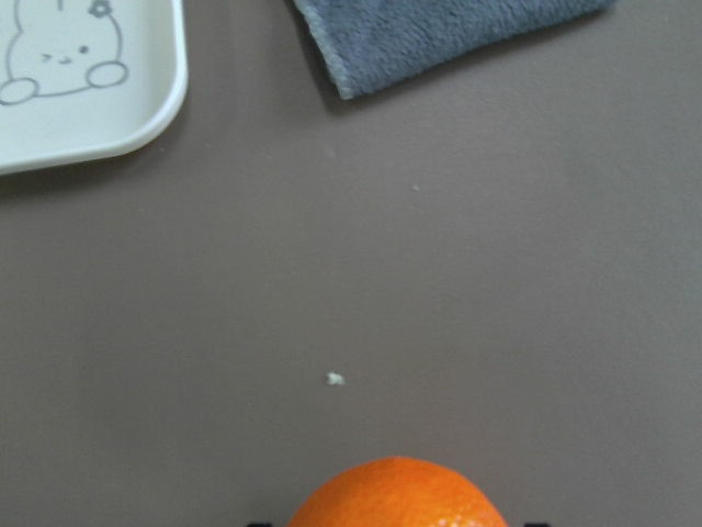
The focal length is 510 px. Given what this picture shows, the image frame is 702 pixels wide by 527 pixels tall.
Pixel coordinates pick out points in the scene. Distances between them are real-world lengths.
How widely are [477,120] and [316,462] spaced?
14.6 cm

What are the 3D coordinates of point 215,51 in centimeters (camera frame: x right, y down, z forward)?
(-6.0, -9.2, 22.1)

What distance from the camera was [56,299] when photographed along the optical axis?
0.20m

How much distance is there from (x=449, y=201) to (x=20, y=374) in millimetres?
183

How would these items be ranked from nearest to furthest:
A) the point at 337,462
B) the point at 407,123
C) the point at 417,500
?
1. the point at 417,500
2. the point at 337,462
3. the point at 407,123

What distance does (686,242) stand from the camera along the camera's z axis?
7.39 inches

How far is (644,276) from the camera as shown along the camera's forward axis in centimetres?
18.7

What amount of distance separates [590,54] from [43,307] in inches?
9.62

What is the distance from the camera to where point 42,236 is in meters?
0.21

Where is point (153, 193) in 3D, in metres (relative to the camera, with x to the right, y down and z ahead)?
(-0.083, -0.028, 0.210)

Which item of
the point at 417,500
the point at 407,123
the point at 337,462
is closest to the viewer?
the point at 417,500

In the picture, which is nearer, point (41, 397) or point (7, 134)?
point (41, 397)

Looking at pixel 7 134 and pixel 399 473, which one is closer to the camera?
pixel 399 473

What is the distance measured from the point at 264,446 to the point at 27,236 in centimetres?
13.2

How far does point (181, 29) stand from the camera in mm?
214

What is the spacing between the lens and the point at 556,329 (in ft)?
0.61

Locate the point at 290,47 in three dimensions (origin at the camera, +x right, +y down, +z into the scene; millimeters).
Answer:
(-27, -92, 218)

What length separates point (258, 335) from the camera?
0.640 ft

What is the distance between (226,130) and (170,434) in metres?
0.12

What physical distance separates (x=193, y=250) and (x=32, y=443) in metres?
0.10

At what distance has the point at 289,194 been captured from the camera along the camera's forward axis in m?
0.20

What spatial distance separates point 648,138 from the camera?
0.20m
